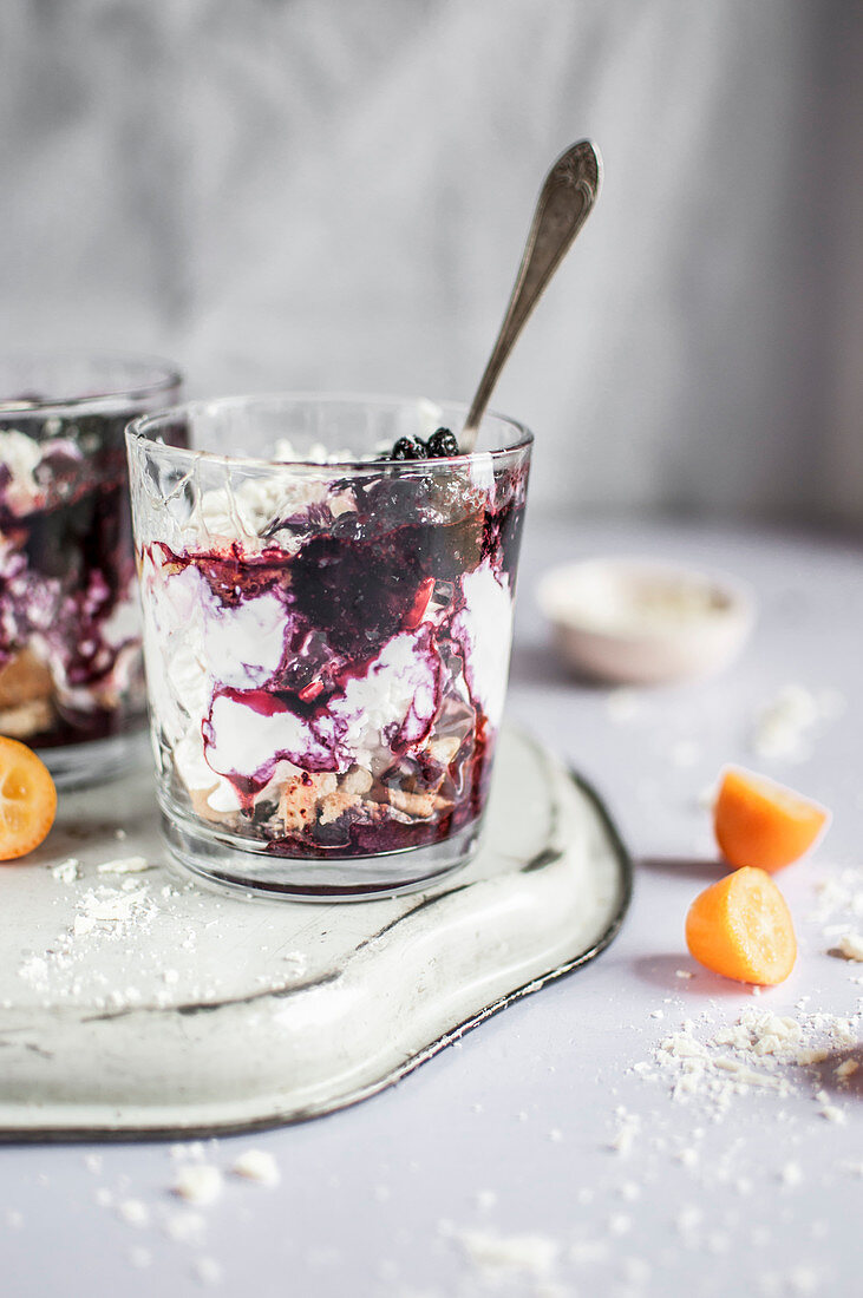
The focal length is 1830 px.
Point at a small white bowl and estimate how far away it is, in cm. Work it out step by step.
Pixel: (646, 618)
Edges: (543, 610), (750, 628)
Apparent size = sqrt((750 - 543)**2 + (628 - 610)**2) = 208 px
Actual size ~ 6.1 cm
Distance from the camera = focal length * actual size / apparent size = 1830 * 6.1 / 208 = 53.7 cm
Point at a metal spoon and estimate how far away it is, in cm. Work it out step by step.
Pixel: (541, 260)
Edges: (461, 450), (590, 143)
Apparent size = sqrt((590 - 461)**2 + (450 - 143)**2) = 333 px
Actual size ~ 6.4 cm
Distance from the camera = focal length * actual size / apparent size = 1830 * 6.4 / 333 = 35.2 cm
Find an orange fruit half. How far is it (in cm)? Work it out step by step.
Pixel: (743, 929)
Edges: (711, 884), (780, 982)
Apparent size = sqrt((780 - 711)**2 + (982 - 884)**2) = 120 px
Actual size ~ 2.2 cm
Distance from the camera = focal length * actual size / apparent size = 1830 * 2.2 / 120 = 33.6 cm
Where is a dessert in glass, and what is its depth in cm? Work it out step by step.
Pixel: (326, 634)
Edges: (322, 895), (326, 400)
Apparent size = sqrt((326 - 322)**2 + (895 - 400)**2) = 495 px
Actual size ~ 8.7 cm
Distance from the camera = focal length * actual size / apparent size = 1830 * 8.7 / 495 = 32.2 cm
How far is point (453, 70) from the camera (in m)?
0.66
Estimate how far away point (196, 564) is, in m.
0.32
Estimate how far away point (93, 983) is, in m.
0.30
